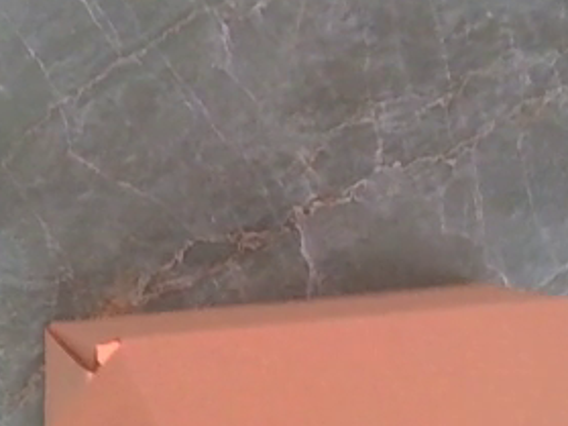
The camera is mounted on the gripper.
Along the viewing direction, how far away is point <288, 249>? Reply in plain English.
Estimated at 23.7 cm.
I wonder if point <190, 414> is further away from the camera than point <64, 100>.
no
Does point <314, 180> appear closer to the camera than point <469, 380> in this picture?
no
What's the distance between point <314, 180> and point <288, 249>? Reply in plain English.
Straight line: 2.2 cm.
Looking at this photo, what's the depth of point <53, 363>? Reply in plain English.
About 19.5 cm.
What distance is point <343, 337> from the camera at? Reply in plain English.
Looks like 20.4 cm.
